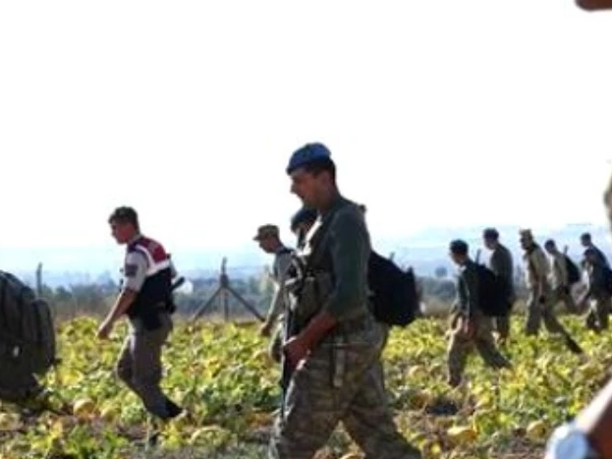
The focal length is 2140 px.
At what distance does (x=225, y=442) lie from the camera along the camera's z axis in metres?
14.2

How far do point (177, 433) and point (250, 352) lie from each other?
723 centimetres

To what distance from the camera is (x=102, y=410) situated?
16.3 m

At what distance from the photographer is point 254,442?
1453cm

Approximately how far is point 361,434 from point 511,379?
7887 mm

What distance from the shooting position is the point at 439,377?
802 inches

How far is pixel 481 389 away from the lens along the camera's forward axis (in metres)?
16.0

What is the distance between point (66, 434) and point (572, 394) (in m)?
4.74

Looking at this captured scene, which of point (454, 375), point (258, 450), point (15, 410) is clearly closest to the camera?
point (258, 450)

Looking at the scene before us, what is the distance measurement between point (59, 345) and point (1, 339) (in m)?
17.4

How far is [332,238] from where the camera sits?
944 cm

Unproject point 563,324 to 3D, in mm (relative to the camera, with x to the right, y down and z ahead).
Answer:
(3708, 1373, 30765)

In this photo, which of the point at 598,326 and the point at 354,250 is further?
the point at 598,326

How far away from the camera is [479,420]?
13508 mm

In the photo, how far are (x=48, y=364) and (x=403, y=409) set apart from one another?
31.3 feet

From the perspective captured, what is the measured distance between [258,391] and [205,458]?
2.90m

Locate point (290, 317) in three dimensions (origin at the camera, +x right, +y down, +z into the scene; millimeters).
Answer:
(-72, 407, 9856)

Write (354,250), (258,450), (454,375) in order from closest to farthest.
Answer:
(354,250) → (258,450) → (454,375)

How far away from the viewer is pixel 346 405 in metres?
9.70

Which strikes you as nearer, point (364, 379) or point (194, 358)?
point (364, 379)

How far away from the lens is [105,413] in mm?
16100

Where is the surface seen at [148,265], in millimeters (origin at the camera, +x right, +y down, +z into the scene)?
(-1122, 260, 15319)
